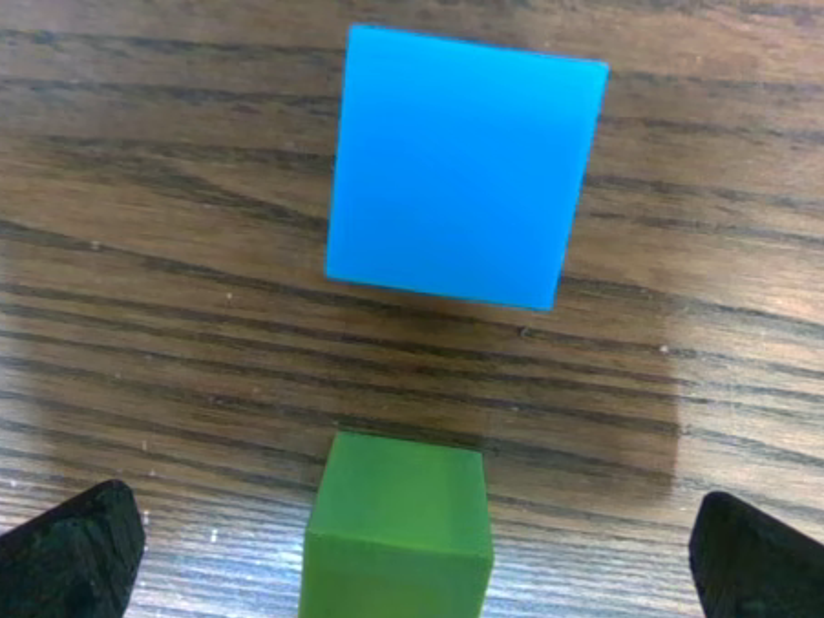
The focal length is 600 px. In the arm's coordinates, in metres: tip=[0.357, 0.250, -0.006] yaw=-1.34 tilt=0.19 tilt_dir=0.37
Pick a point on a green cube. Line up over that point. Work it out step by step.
Green cube: at (399, 538)
Spot straight below the gripper: (414, 519)
Error right in the image ≈ -0.002 m
Error up in the image ≈ 0.010 m, after correcting for the viewing angle (in raw pixels, the point is below the landing spot)
Image right, in the arm's axes = (cos(yaw), sin(yaw)) = (cos(-1.34), sin(-1.34)) = (0.229, -0.973)
Image up, in the arm's axes = (-sin(yaw), cos(yaw)) = (0.973, 0.229)
Move = error right * image right + error up * image up = -0.002 * (0.229, -0.973) + 0.010 * (0.973, 0.229) = (0.009, 0.004) m
Goal = tip + move = (0.357, 0.250) + (0.009, 0.004) = (0.366, 0.254) m
Distance to move = sqrt(0.009^2 + 0.004^2) = 0.010 m
Lined up before moving (within 0.02 m)? 0.010 < 0.02, so yes
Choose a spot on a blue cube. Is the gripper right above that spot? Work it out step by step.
Blue cube: at (466, 165)
Spot straight below the gripper: (414, 519)
Error right in the image ≈ 0.005 m
Error up in the image ≈ 0.057 m
Image right, in the arm's axes = (cos(yaw), sin(yaw)) = (cos(-1.34), sin(-1.34)) = (0.229, -0.973)
Image up, in the arm's axes = (-sin(yaw), cos(yaw)) = (0.973, 0.229)
Move = error right * image right + error up * image up = 0.005 * (0.229, -0.973) + 0.057 * (0.973, 0.229) = (0.057, 0.008) m
Goal = tip + move = (0.357, 0.250) + (0.057, 0.008) = (0.414, 0.258) m
Distance to move = sqrt(0.057^2 + 0.008^2) = 0.058 m
Lined up (within 0.02 m)? 0.058 >= 0.02, so no
